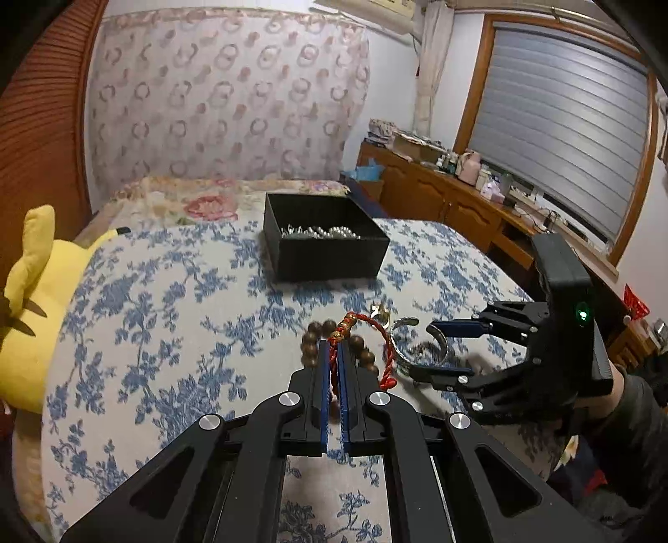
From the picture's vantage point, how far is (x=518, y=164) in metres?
1.338

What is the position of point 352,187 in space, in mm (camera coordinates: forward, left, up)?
(1502, -113, 594)

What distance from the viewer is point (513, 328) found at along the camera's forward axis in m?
0.188

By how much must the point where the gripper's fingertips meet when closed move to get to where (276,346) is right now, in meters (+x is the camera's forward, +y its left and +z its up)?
(0.082, 0.049, -0.019)

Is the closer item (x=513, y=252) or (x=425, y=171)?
(x=513, y=252)

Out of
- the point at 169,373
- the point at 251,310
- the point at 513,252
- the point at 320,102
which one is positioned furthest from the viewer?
the point at 320,102

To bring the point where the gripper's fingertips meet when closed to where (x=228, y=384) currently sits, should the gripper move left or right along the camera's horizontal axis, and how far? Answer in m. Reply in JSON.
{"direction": "left", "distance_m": 0.080}

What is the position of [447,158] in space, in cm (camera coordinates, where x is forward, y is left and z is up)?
(171.3, -90.0, 99.0)

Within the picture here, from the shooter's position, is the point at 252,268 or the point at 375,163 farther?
the point at 375,163

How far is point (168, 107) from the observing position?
1.256 meters

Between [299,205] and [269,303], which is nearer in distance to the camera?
[269,303]

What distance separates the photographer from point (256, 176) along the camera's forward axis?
197.7cm

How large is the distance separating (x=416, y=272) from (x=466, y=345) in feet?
0.441

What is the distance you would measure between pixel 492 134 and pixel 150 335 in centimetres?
223.2

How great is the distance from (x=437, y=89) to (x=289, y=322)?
97.16 inches

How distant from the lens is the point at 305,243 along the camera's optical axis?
0.254 m

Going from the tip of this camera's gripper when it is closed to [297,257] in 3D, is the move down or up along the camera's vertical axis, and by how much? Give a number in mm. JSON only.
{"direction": "up", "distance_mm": 62}

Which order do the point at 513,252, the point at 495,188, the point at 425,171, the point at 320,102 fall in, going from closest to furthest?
the point at 513,252 → the point at 495,188 → the point at 425,171 → the point at 320,102

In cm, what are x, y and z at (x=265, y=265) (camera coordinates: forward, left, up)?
(29.7, 8.1, 2.2)

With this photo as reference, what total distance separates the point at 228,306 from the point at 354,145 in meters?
2.349

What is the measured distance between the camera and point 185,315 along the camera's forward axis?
0.701 ft

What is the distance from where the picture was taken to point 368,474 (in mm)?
140

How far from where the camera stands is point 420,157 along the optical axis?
5.392 feet

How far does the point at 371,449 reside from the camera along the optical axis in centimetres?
6.7

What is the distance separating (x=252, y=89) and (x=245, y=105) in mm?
146

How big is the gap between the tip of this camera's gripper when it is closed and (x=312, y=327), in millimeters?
98

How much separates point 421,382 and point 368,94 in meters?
2.453
